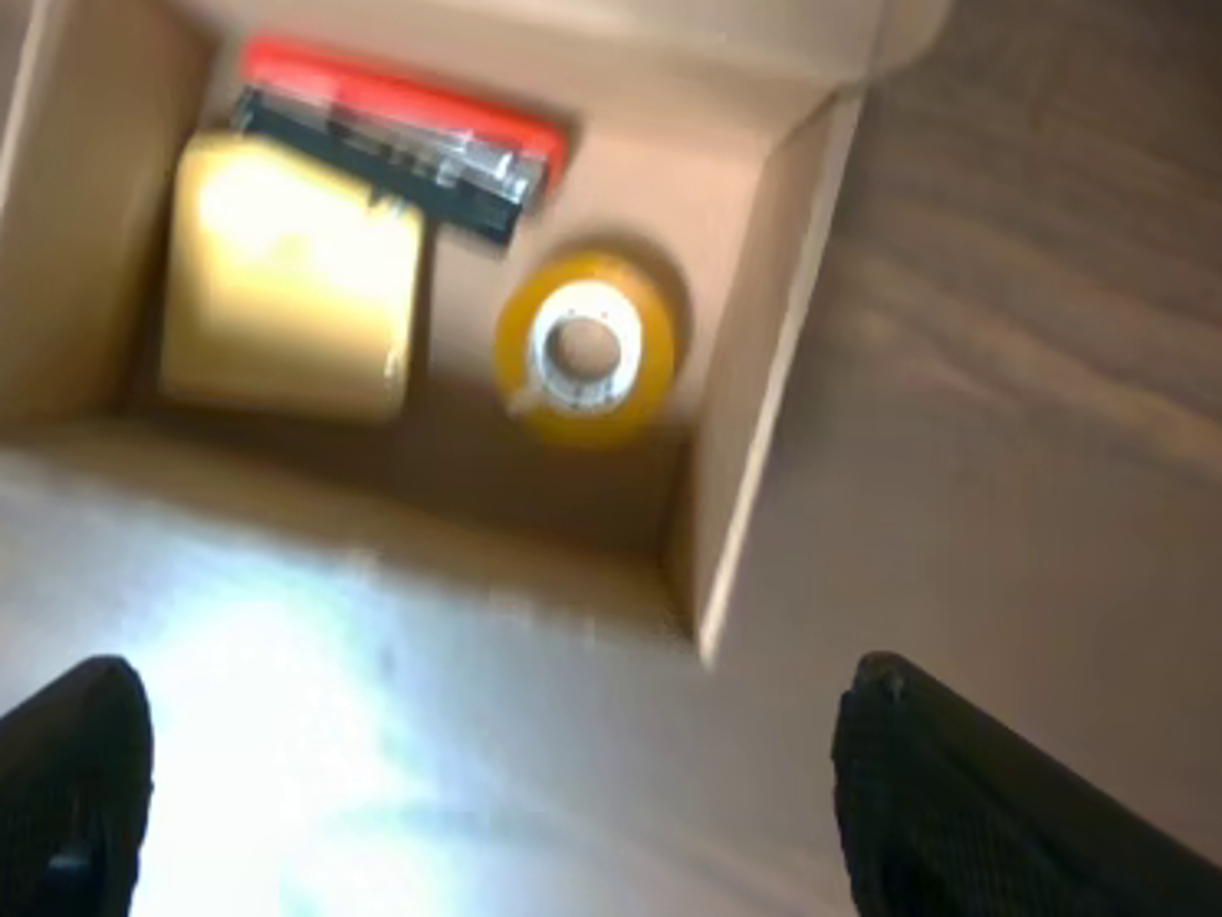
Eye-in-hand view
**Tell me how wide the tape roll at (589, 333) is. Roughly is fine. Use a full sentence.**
The estimated width of the tape roll at (589, 333) is 2in.

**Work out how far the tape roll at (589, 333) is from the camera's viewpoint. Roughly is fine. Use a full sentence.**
The tape roll at (589, 333) has a depth from the camera of 13in.

